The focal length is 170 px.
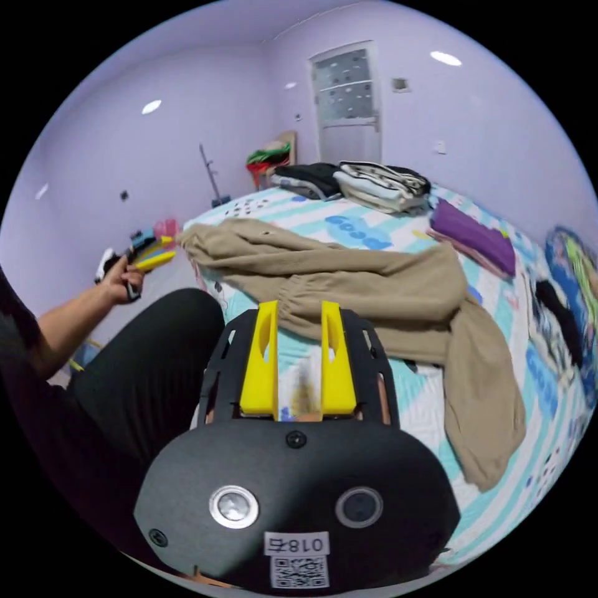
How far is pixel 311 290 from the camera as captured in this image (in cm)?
29.0

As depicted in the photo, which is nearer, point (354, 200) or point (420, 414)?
point (420, 414)

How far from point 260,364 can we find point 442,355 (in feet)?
0.844

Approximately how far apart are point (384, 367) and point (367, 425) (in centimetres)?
3.2

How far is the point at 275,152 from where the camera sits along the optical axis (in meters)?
1.733

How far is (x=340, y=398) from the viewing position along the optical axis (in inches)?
2.45

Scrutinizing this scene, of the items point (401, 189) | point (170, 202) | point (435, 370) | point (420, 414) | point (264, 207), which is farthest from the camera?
point (170, 202)

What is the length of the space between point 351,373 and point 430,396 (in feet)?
0.717

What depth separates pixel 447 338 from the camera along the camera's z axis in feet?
0.676

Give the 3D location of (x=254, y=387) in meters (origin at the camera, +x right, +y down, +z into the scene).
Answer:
(-0.019, 0.033, 0.066)

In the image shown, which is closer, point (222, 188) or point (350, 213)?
point (350, 213)

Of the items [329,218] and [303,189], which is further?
[303,189]

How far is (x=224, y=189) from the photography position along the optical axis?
2.006 meters

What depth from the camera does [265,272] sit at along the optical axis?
33.5cm

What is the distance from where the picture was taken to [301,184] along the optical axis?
66.1 cm

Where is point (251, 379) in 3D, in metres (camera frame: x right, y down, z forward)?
(-0.021, 0.031, 0.069)

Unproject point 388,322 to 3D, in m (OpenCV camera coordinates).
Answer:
(0.126, 0.025, 0.235)

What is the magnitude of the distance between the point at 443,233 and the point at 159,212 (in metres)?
2.834

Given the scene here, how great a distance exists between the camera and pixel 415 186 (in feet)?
1.480

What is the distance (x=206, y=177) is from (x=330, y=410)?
2715 mm

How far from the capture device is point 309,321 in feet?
0.871

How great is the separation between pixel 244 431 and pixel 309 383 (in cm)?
20.2

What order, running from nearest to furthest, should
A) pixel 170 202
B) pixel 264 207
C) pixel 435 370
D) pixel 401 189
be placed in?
pixel 435 370
pixel 401 189
pixel 264 207
pixel 170 202
